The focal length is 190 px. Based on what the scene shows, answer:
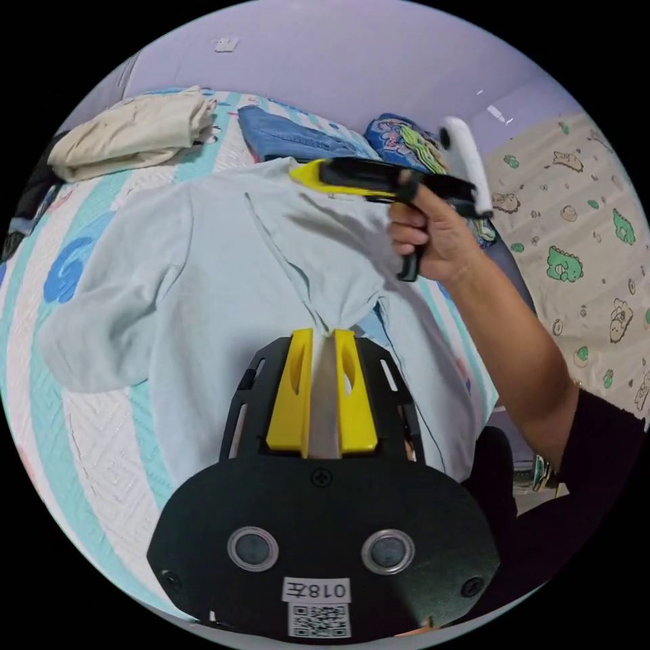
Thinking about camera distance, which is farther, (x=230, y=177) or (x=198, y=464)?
(x=230, y=177)

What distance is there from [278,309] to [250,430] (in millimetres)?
154

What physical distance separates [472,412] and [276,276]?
509 mm

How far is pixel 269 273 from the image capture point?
214mm

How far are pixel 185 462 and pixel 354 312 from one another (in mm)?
250

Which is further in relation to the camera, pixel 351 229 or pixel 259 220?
pixel 351 229

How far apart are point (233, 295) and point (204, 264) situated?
51mm

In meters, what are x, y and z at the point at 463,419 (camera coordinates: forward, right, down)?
(0.318, 0.292, 0.191)

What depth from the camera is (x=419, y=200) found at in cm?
14.9

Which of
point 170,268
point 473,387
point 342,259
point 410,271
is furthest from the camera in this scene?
point 473,387

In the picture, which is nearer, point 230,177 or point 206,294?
point 206,294

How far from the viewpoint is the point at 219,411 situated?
5.45 inches

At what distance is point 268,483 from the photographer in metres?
0.044

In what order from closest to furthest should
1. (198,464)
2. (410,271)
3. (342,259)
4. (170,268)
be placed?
(198,464), (170,268), (410,271), (342,259)

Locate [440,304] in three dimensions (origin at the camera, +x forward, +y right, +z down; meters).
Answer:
(0.438, 0.292, -0.067)

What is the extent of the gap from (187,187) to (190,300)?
200 mm

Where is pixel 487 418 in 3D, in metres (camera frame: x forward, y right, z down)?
(0.435, 0.512, 0.279)

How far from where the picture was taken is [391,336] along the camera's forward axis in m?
0.280

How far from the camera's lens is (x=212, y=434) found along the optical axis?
5.02 inches

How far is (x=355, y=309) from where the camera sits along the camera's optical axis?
258 millimetres

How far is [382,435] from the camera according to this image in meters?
0.064

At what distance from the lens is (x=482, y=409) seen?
0.405m

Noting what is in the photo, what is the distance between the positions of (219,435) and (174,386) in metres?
0.056
